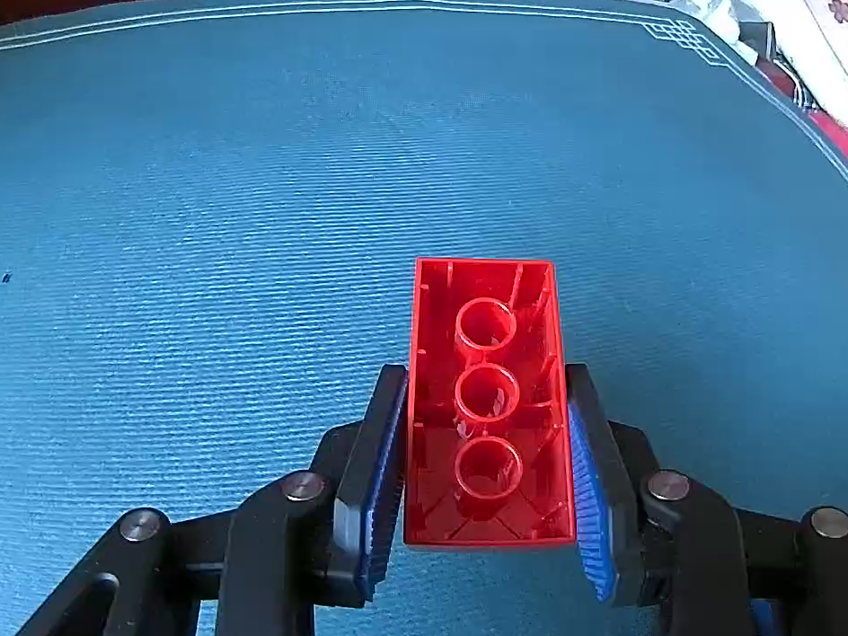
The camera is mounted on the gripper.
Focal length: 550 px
The physical width of the red toy brick comes out to 3.2 cm.
The red toy brick has a depth from the camera of 10.5 cm.
